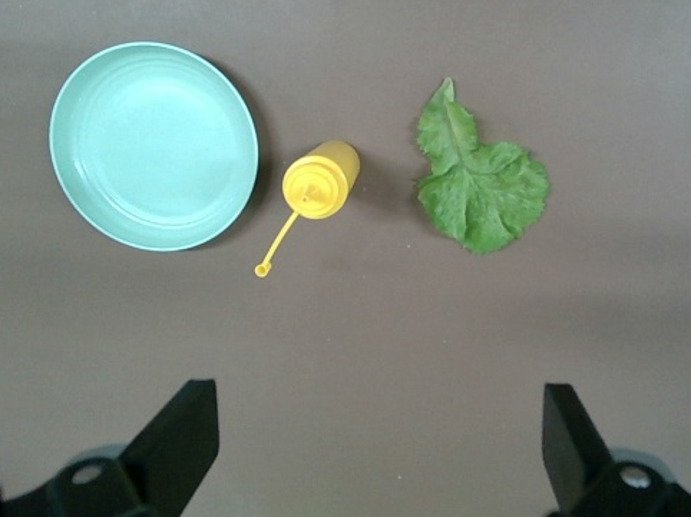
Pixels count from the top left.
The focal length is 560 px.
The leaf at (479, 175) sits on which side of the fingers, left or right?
right

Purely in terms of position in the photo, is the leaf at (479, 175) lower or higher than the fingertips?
higher

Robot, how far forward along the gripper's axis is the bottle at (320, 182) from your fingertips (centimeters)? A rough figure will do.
around 24 cm

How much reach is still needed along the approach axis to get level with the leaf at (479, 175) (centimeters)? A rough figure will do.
around 38 cm

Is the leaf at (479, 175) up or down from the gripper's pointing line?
up

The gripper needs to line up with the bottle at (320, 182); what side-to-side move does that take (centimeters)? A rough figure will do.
left by 6 cm

